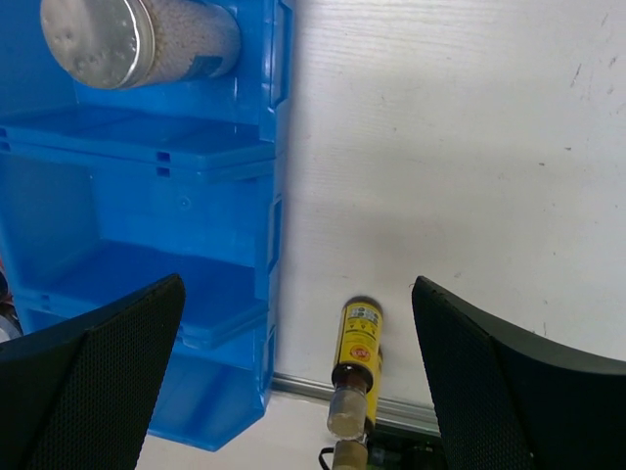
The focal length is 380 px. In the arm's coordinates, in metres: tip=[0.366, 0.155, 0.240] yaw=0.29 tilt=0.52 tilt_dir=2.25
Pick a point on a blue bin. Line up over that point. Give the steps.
Blue bin: pixel (131, 186)
Where the gripper would land: (360, 163)
Error right in the image ≈ -0.243 m
Error up in the image ≈ -0.036 m
Image right, in the arm's axes = (cos(yaw), sin(yaw)) = (cos(0.29), sin(0.29)) = (0.958, 0.286)
Image up, in the arm's axes = (-sin(yaw), cos(yaw)) = (-0.286, 0.958)
Move = error right · image right + error up · image up = -0.243 · (0.958, 0.286) + (-0.036) · (-0.286, 0.958) = (-0.222, -0.104) m
Target = tip + move = (0.366, 0.155) + (-0.222, -0.104) = (0.144, 0.051) m
Distance to move = √((-0.222)² + (-0.104)²) = 0.245 m
Already lined up (within 0.02 m)? 0.245 ≥ 0.02, so no
